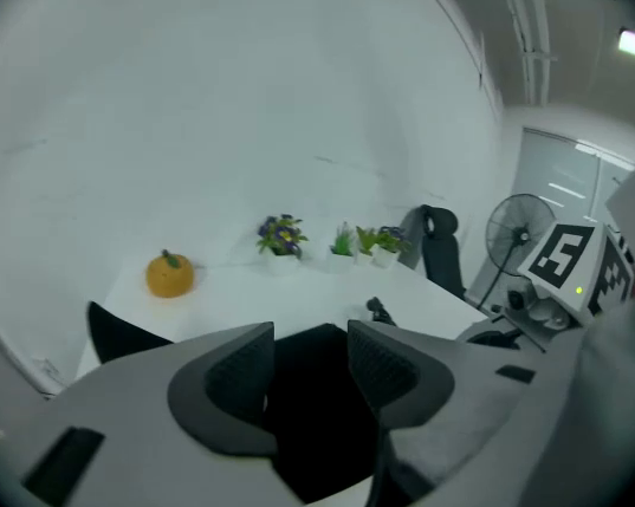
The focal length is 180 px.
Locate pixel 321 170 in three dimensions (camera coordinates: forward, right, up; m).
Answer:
(0.456, 0.011, 0.226)

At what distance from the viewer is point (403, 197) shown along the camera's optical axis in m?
0.71

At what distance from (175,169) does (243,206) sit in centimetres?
17.0

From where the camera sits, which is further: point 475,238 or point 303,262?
point 475,238

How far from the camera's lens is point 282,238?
394 mm

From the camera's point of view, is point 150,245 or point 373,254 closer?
point 150,245

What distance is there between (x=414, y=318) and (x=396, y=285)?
0.14 metres

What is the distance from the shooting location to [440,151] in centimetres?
72.5

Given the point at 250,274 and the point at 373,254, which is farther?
the point at 373,254

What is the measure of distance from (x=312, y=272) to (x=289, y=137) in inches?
14.36

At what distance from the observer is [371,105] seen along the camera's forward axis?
430mm

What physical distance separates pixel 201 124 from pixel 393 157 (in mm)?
605

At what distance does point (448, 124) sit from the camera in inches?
26.58

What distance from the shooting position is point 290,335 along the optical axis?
310 millimetres

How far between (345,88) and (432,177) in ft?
2.16

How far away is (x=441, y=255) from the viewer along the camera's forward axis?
0.76 metres

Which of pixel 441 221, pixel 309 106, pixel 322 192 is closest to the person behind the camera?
pixel 309 106

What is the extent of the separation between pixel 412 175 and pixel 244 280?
2.481 ft

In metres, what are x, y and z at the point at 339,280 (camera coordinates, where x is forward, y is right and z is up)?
(0.508, 0.064, -0.078)

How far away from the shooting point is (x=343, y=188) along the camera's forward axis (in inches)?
20.61

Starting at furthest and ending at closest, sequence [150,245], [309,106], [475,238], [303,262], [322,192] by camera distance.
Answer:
1. [475,238]
2. [303,262]
3. [322,192]
4. [309,106]
5. [150,245]

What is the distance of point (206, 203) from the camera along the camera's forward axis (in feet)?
1.14

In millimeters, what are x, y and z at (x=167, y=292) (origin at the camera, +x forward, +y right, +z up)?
(284, -290, -82)
